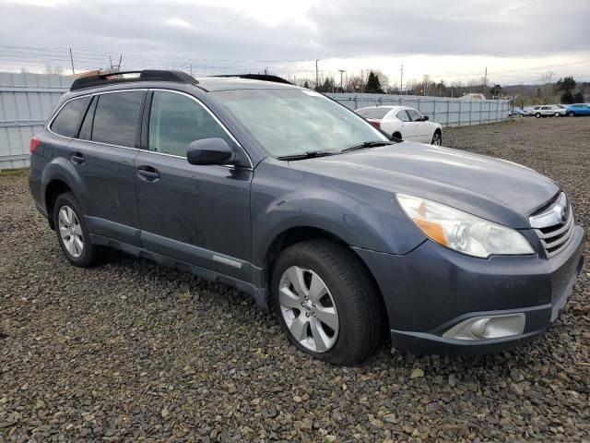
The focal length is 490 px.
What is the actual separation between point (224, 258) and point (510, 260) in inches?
70.2

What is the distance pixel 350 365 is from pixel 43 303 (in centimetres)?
266

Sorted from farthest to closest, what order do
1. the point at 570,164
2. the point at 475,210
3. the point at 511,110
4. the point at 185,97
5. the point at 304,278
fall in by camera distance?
1. the point at 511,110
2. the point at 570,164
3. the point at 185,97
4. the point at 304,278
5. the point at 475,210

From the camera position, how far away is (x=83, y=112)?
177 inches

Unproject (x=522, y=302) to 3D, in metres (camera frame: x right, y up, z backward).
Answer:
(1.10, -0.39, -2.36)

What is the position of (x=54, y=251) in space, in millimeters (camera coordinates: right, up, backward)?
(-2636, -329, -5355)

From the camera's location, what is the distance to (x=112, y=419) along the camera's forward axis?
8.32ft

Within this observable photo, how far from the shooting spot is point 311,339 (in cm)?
297

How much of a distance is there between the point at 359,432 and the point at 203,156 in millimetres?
1780

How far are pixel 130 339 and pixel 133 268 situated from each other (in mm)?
1459

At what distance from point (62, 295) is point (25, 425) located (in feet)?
5.79

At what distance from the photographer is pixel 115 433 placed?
8.01 feet

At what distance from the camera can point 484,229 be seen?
7.82ft

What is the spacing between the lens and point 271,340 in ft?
10.6

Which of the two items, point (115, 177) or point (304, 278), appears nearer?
point (304, 278)

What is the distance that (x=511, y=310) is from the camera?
2.36m

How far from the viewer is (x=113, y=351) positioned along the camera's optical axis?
3201mm

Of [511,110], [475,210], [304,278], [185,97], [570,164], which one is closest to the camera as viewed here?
[475,210]

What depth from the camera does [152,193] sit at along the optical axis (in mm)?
3641

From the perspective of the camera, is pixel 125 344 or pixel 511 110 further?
pixel 511 110

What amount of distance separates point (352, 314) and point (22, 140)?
12.5m

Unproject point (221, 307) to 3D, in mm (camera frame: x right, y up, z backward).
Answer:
(-563, -663, -3750)
